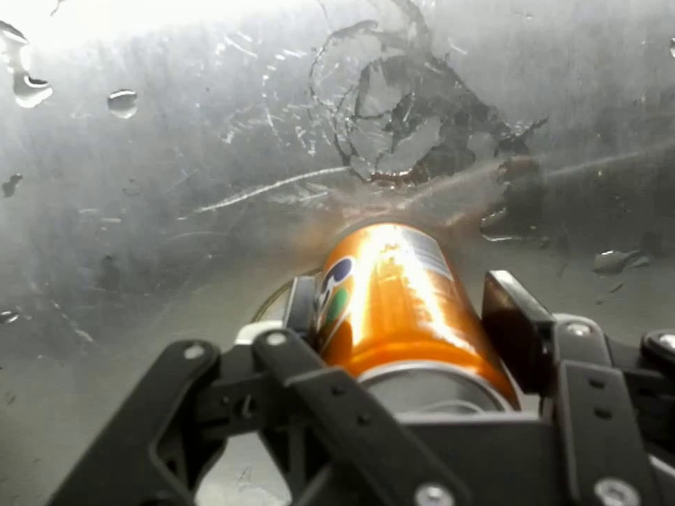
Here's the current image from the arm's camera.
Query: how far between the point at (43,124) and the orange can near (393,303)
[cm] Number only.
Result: 14.9
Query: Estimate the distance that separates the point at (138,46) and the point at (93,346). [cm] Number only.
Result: 12.5
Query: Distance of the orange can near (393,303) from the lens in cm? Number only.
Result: 14.7
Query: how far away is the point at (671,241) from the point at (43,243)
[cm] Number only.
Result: 24.5
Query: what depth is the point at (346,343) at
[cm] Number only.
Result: 13.8
